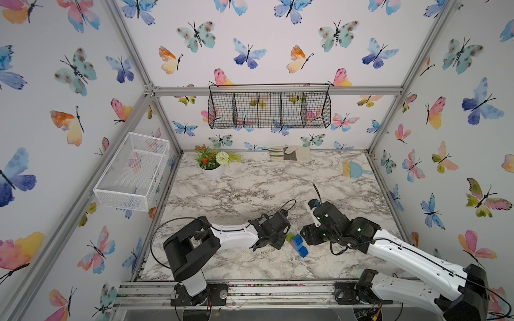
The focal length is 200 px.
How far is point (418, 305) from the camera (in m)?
0.525
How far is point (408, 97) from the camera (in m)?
0.945
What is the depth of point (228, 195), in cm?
103.0
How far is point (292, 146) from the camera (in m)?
1.242
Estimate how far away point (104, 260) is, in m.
0.707
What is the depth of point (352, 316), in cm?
71.3
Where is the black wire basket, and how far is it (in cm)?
(243, 105), 99.2 cm
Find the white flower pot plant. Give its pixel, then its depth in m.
(211, 161), 0.987 m
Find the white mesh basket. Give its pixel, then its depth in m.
(136, 168), 0.894 m
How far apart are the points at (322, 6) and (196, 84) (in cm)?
60.8
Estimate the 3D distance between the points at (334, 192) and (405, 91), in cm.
57.6
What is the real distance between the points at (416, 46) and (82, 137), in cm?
128.2
